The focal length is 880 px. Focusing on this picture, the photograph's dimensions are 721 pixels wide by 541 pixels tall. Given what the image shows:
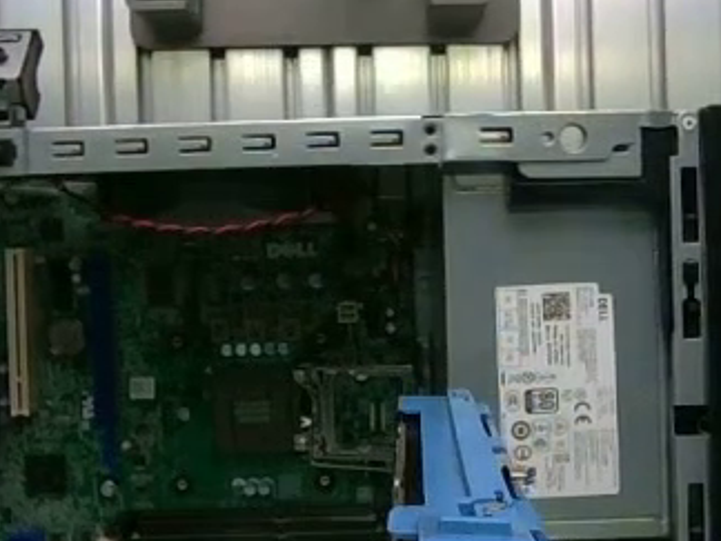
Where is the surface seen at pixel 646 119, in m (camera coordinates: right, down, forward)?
(0.099, -0.052, 0.298)

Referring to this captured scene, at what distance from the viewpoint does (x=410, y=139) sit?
30.1 cm

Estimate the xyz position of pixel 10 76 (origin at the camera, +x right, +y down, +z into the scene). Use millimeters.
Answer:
(-136, -75, 345)

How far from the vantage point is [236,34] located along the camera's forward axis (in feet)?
1.539

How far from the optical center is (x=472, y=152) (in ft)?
0.986

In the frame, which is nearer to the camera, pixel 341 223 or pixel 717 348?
pixel 717 348

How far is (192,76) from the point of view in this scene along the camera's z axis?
18.72 inches

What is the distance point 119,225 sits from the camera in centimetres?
46.4

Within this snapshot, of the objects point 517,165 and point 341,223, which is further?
point 341,223

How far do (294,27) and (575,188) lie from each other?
216 millimetres

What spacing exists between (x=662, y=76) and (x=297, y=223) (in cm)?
21.1

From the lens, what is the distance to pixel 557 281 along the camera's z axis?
1.033 feet

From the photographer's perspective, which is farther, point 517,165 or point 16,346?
point 16,346

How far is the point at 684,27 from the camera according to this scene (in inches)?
18.27

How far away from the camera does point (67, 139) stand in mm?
306

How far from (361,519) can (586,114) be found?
0.257 meters

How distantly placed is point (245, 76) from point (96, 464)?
219 mm

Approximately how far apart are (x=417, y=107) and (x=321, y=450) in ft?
0.616

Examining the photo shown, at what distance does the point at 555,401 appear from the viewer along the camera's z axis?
316 millimetres

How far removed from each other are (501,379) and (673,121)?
11.0 cm

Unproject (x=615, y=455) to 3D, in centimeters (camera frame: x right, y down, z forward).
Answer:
(9.2, 6.7, 31.5)
